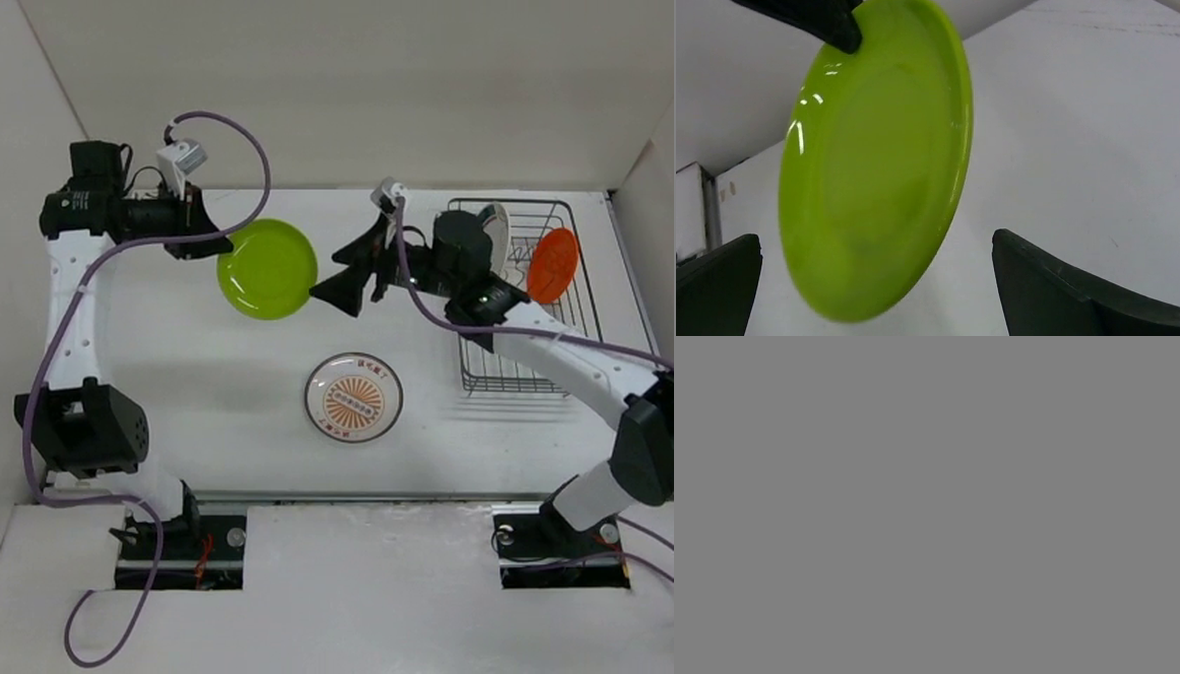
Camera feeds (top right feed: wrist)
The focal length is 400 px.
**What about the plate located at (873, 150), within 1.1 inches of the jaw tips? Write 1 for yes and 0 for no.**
0

